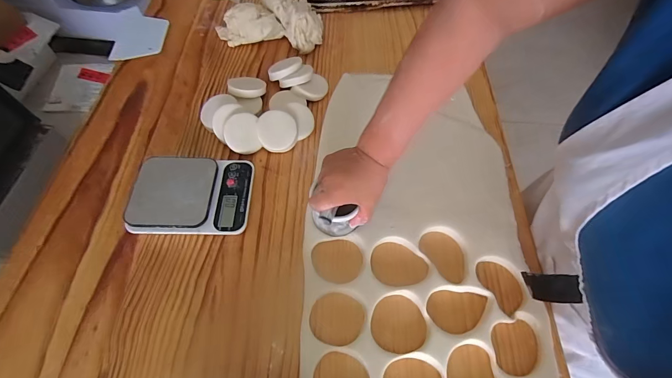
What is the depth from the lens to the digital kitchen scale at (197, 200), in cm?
52.0
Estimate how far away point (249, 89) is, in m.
0.636
